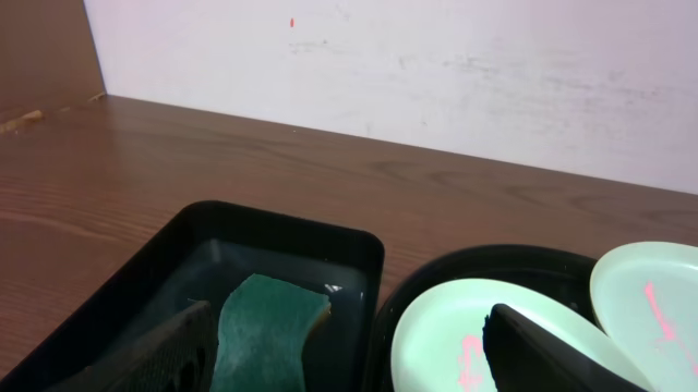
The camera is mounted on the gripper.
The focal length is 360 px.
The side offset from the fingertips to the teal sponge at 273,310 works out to 2.2in left.
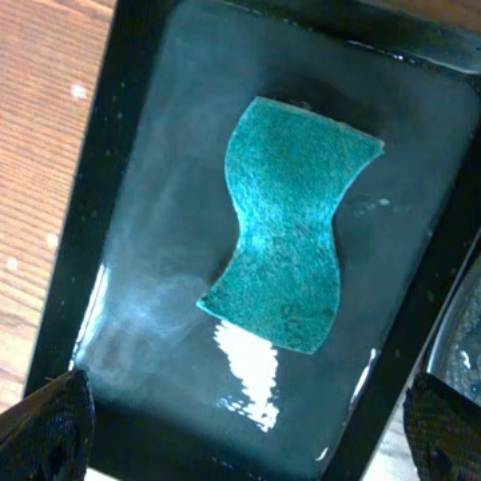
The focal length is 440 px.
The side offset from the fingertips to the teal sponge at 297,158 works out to 0.9in right.
